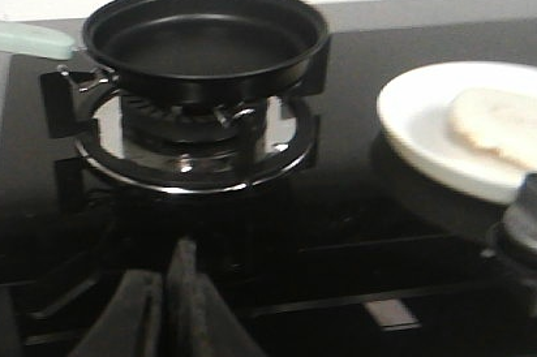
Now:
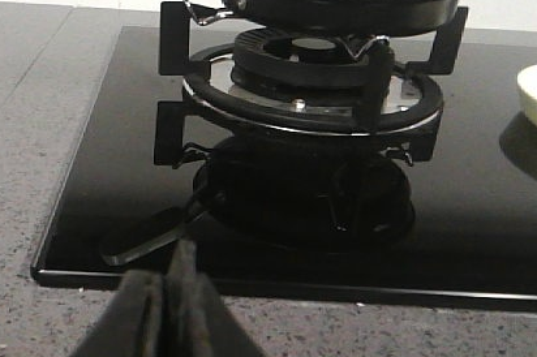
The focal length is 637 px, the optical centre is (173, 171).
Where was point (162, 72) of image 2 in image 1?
[53, 137]
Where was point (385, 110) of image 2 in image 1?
[262, 153]
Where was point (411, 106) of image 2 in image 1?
[286, 142]
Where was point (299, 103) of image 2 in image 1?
[184, 158]
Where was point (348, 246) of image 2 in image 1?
hidden
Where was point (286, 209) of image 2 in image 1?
hidden
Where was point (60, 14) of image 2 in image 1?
out of view
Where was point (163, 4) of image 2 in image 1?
[42, 78]
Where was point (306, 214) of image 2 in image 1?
hidden
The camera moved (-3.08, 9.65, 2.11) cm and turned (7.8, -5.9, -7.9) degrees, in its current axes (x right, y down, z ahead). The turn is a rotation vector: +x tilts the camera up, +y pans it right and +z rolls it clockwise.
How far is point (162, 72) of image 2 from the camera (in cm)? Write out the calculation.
In image 1: (53, 137)
Lens distortion: small
Corrected for the turn = (53, 137) rotated by (-7.8, 5.9, 7.9) degrees = (119, 212)
Disparity in y = 212 - 72 = 140 px
Pixels from centre = 212 - 171 = 41 px
Depth = (focal length · move down - pixels from centre · move ahead) / disparity = (637 · 9.65 - 41 · 2.11) / 140 = (6147.05 - 86.51) / 140 = 6060.54 / 140 = 43.3 cm
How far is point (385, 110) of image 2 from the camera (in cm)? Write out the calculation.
In image 1: (262, 153)
Lens distortion: small
Corrected for the turn = (262, 153) rotated by (-7.8, 5.9, 7.9) degrees = (326, 258)
Disparity in y = 258 - 110 = 148 px
Pixels from centre = 258 - 171 = 87 px
Depth = (focal length · move down - pixels from centre · move ahead) / disparity = (637 · 9.65 - 87 · 2.11) / 148 = (6147.05 - 183.57) / 148 = 5963.48 / 148 = 40.3 cm
